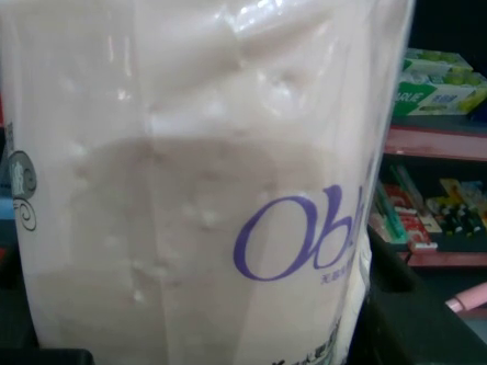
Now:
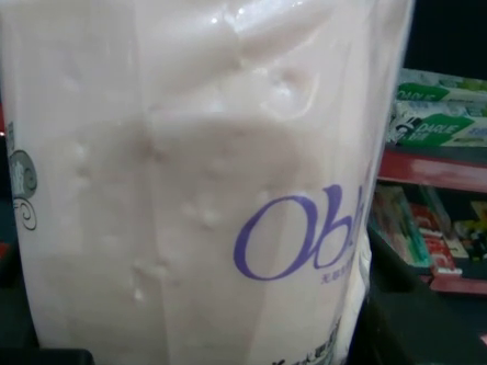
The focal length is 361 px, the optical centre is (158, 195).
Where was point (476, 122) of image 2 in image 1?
[438, 89]
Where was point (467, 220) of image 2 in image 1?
[438, 197]
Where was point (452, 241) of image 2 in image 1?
[426, 218]
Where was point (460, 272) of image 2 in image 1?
[435, 246]
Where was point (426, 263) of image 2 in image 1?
[403, 239]
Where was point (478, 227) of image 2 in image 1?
[448, 202]
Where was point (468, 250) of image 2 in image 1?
[441, 225]
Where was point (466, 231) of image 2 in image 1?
[438, 207]
